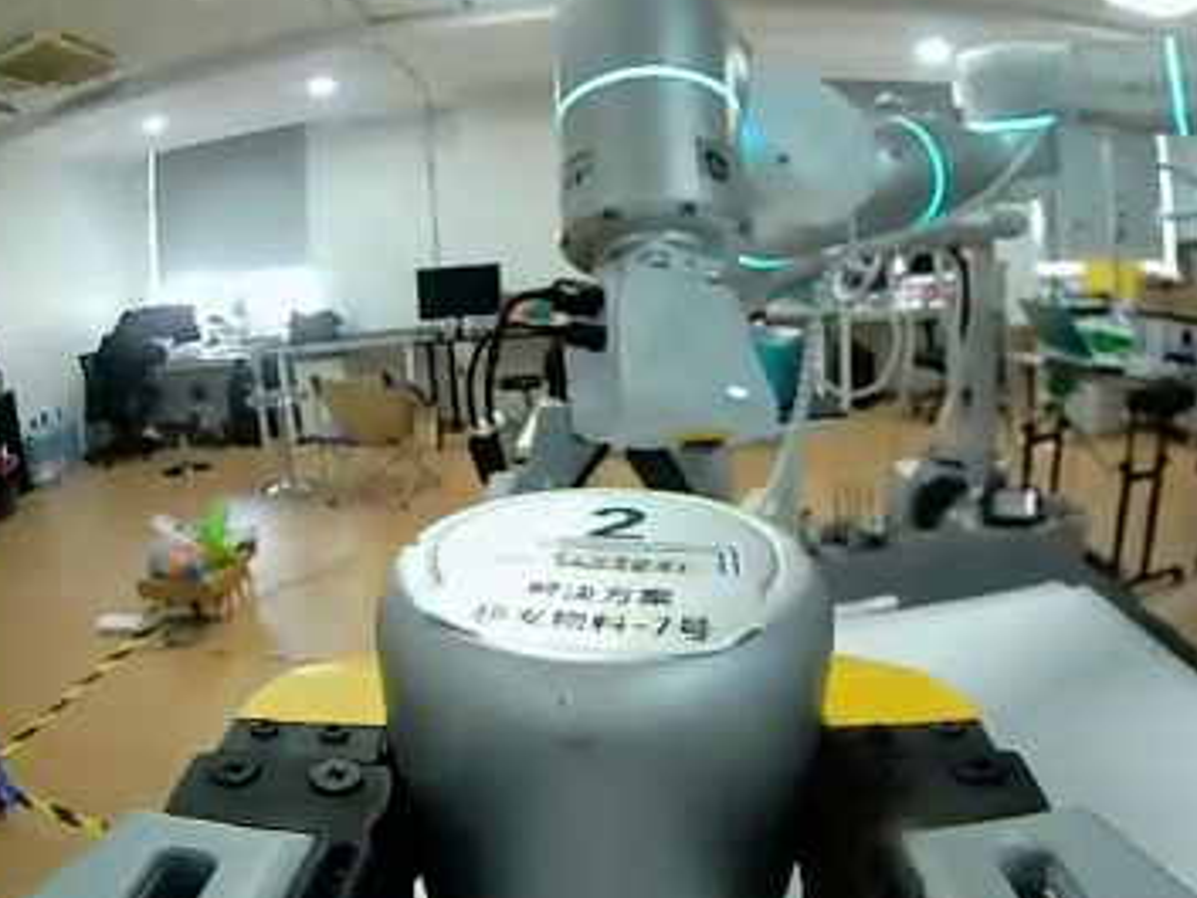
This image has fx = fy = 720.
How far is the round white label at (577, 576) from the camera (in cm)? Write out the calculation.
Real size ≈ 3.7 cm
Edges: (432, 576), (774, 576)
Apparent size = 774 - 432 = 342 px
Depth = focal length × real size / apparent size = 720 × 3.7 / 342 = 7.8 cm
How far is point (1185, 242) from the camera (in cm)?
327.2
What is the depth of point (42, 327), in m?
3.79
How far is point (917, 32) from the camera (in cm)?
387.6
